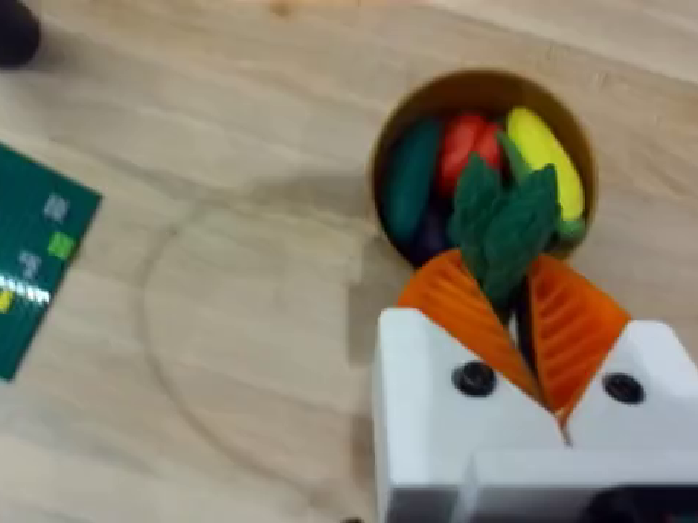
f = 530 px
**Question:** What's the 3D distance the surface at <361, 324> to the surface at <138, 278>, in cm? Just the number.
**Answer:** 17.9

**Question:** how about the surface at <61, 449>, is it farther than 93 centimeters from the camera
(Y/N)
**Answer:** N.

**Question:** Has the surface at <233, 455> got more than 28 centimeters of space between it and the camera? (Y/N)
**Answer:** Y.

**Question:** Let me know the depth of the surface at <131, 336>. (in cm) Just the number.
**Answer:** 41.6

**Question:** How far does the surface at <618, 131> lie from the point of view of this shot, in cm? Just the number.
**Answer:** 42.0

**Question:** The surface at <61, 449> to the surface at <131, 336>, how far, in cm? Just the number.
**Answer:** 10.1

